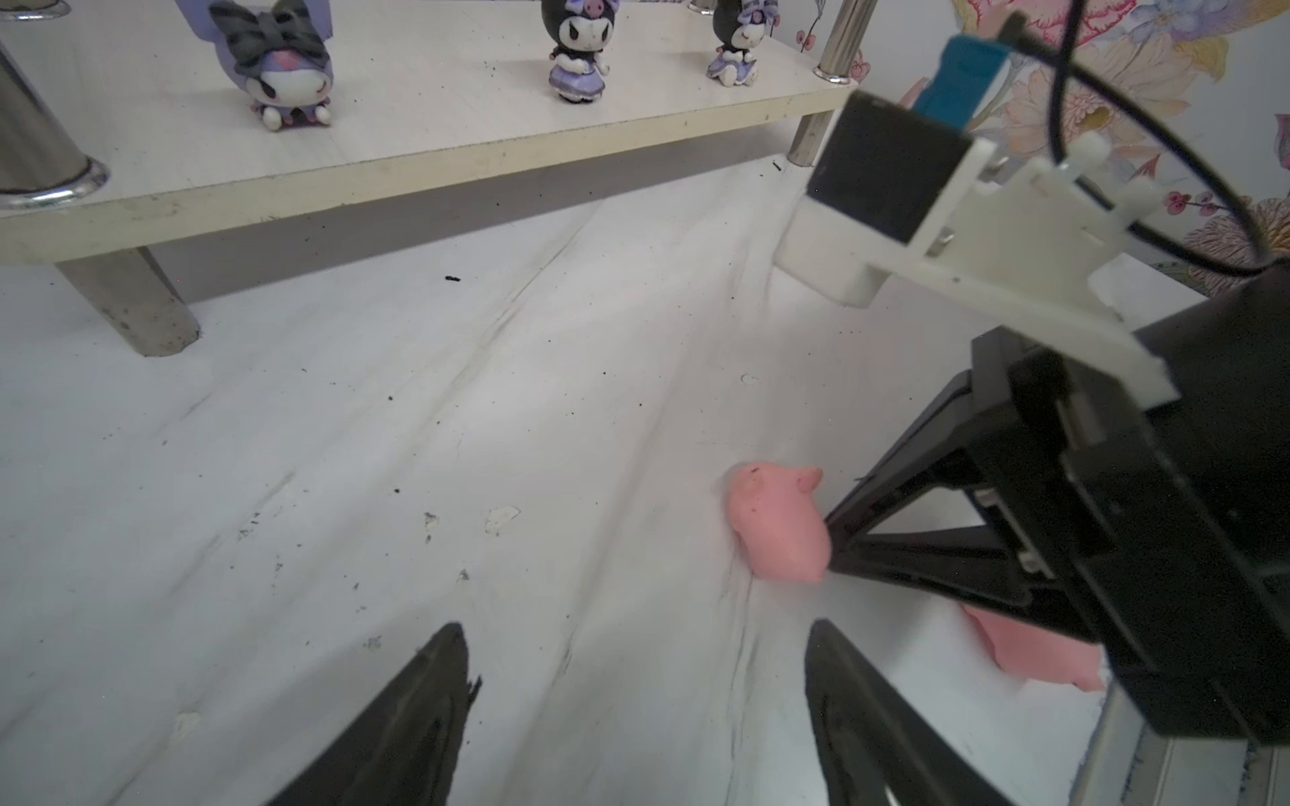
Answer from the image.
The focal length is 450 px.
I'm about to grab the small pink plastic pig near (772, 513). How wide is it?
3.4 cm
